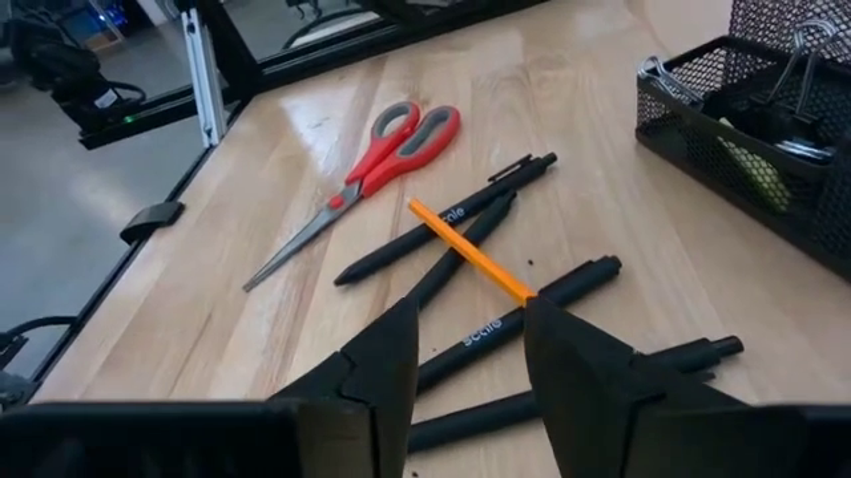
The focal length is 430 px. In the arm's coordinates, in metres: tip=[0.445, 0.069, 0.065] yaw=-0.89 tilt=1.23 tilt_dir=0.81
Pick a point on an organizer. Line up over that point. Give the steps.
Organizer: at (790, 190)
Where the gripper would land: (524, 432)
Offset right in the image ≈ 0.118 m
Offset up in the image ≈ 0.064 m
Image right, in the arm's axes = (cos(yaw), sin(yaw)) = (cos(-0.89), sin(-0.89)) = (0.629, -0.777)
Image up, in the arm's axes = (-sin(yaw), cos(yaw)) = (0.777, 0.629)
Move = offset right * image right + offset up * image up = 0.118 * (0.629, -0.777) + 0.064 * (0.777, 0.629) = (0.124, -0.051) m
Target = tip + move = (0.445, 0.069) + (0.124, -0.051) = (0.569, 0.018) m
Length of the move = sqrt(0.124^2 + (-0.051)^2) = 0.134 m
Lined up before the move (within 0.02 m)? 0.134 >= 0.02, so no
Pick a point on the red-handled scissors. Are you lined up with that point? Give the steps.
Red-handled scissors: at (406, 146)
Where the gripper would land: (524, 432)
Offset right in the image ≈ -0.047 m
Offset up in the image ≈ 0.203 m
Image right, in the arm's axes = (cos(yaw), sin(yaw)) = (cos(-0.89), sin(-0.89)) = (0.629, -0.777)
Image up, in the arm's axes = (-sin(yaw), cos(yaw)) = (0.777, 0.629)
Move = offset right * image right + offset up * image up = -0.047 * (0.629, -0.777) + 0.203 * (0.777, 0.629) = (0.128, 0.164) m
Target = tip + move = (0.445, 0.069) + (0.128, 0.164) = (0.573, 0.233) m
Length of the move = sqrt(0.128^2 + 0.164^2) = 0.208 m
Lined up (within 0.02 m)? 0.208 >= 0.02, so no
